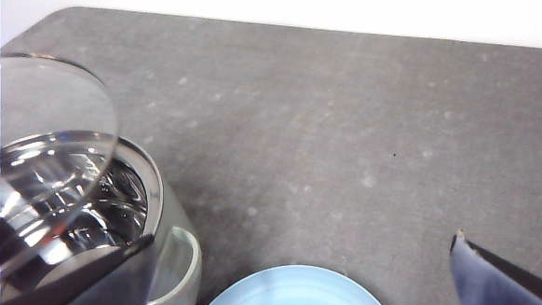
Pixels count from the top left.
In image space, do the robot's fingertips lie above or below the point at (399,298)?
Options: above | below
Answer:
above
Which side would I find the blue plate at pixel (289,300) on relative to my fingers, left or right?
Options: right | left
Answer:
left
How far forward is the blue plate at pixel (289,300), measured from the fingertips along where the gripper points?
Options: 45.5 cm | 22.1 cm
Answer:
22.1 cm
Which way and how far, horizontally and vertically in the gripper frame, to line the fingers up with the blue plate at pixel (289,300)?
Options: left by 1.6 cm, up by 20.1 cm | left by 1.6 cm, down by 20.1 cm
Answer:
left by 1.6 cm, down by 20.1 cm
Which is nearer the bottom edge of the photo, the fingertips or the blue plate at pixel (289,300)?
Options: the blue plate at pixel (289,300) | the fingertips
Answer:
the blue plate at pixel (289,300)
